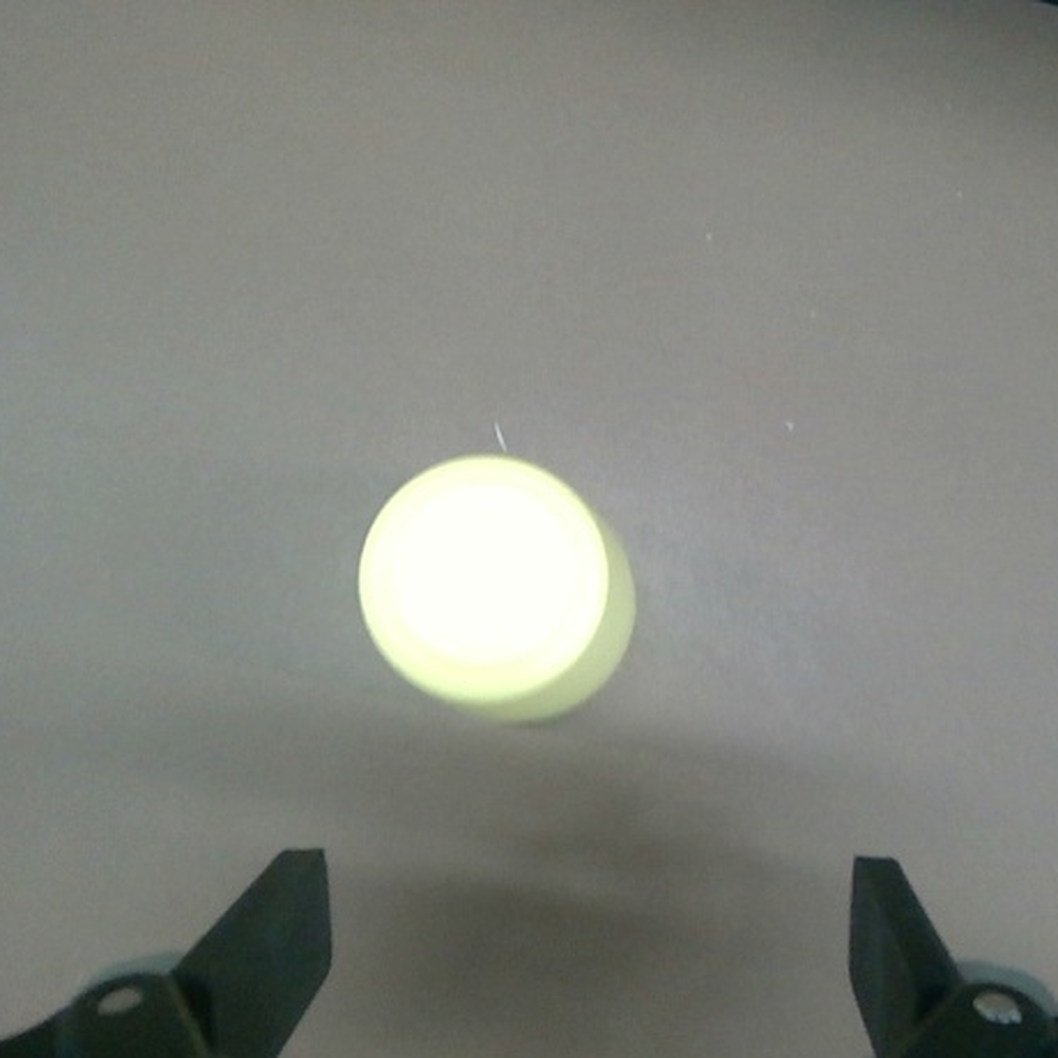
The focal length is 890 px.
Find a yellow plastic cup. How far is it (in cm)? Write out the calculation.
Position in the image: (495, 580)
Edges: (408, 680), (584, 504)
Size in the image = √((584 − 408)² + (680 − 504)²) = 249 px
True size ≈ 5.6 cm
Depth = focal length × true size / size in the image = 890 × 5.6 / 249 = 20.0 cm
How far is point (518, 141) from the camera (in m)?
0.303
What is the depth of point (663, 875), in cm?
27.7
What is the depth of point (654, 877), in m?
0.276
